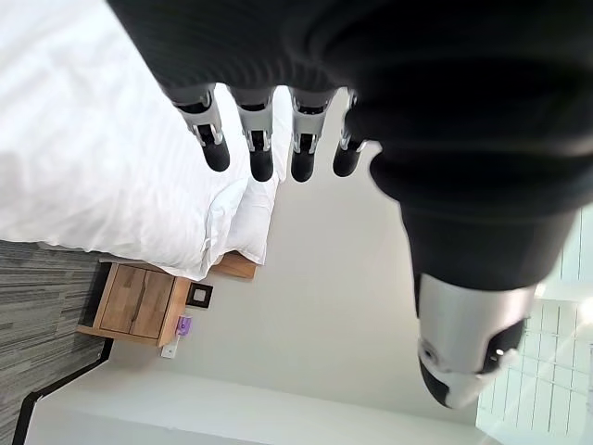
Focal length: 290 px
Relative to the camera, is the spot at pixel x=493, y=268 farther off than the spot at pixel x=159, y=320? No.
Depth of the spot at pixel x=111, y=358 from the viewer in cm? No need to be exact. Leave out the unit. 146
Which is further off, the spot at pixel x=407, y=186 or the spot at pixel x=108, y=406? spot at pixel x=108, y=406
